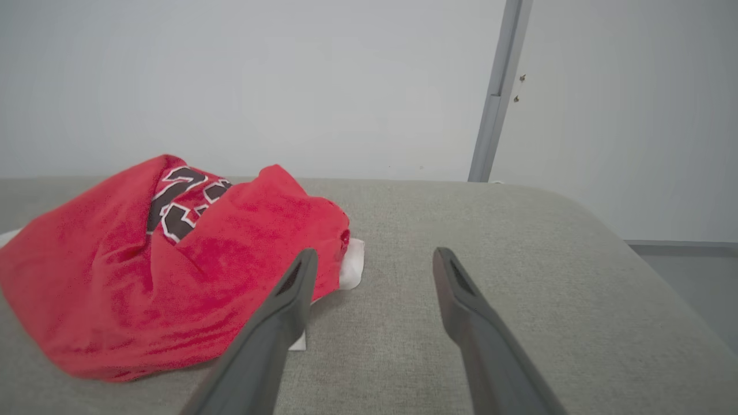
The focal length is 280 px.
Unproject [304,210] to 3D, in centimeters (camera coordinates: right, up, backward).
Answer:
(-5.0, -0.3, -22.8)

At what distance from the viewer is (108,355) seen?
0.525ft

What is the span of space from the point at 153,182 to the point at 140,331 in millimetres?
147

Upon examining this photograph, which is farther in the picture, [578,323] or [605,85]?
[605,85]

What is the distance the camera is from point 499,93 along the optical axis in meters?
0.535

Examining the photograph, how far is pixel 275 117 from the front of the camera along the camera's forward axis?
51.9cm

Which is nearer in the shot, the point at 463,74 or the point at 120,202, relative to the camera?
the point at 120,202

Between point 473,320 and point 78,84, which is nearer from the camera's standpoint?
point 473,320

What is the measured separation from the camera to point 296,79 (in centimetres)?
48.5

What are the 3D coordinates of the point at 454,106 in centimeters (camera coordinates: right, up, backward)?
(15.5, 17.9, -50.8)

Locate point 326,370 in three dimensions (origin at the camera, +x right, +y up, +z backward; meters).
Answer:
(-0.026, -0.103, -0.177)

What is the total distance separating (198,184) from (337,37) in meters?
0.334

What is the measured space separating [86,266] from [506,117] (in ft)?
2.117

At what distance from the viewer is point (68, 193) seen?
0.352 m

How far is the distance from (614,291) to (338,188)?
289 mm

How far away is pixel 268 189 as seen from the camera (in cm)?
23.7

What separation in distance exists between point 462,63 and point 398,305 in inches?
16.76

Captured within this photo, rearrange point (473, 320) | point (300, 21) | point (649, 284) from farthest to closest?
point (300, 21)
point (649, 284)
point (473, 320)

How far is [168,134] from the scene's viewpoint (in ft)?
1.758

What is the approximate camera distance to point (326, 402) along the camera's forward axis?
0.165 metres

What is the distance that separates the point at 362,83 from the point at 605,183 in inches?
23.54

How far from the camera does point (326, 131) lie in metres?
0.532

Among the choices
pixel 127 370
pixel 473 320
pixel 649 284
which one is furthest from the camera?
pixel 649 284
